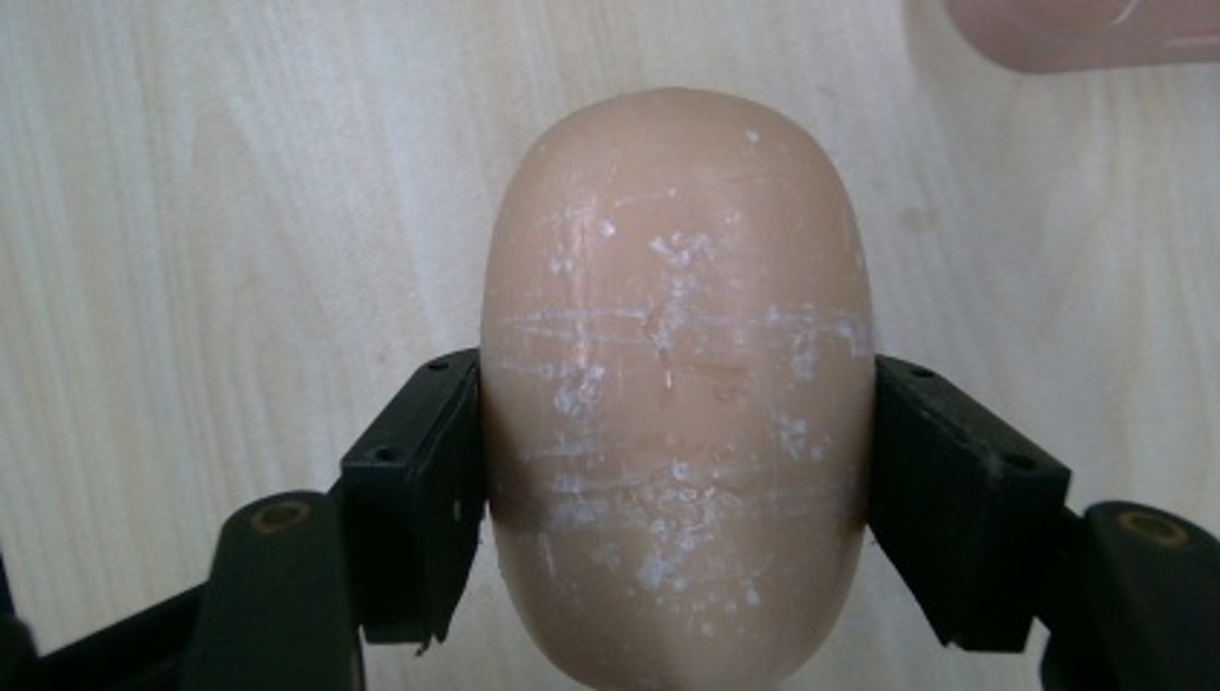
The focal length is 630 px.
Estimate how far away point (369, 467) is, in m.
0.063
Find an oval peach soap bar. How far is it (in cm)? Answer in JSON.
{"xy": [680, 315], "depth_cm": 6.8}
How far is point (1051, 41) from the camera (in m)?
0.118
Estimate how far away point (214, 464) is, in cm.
14.1
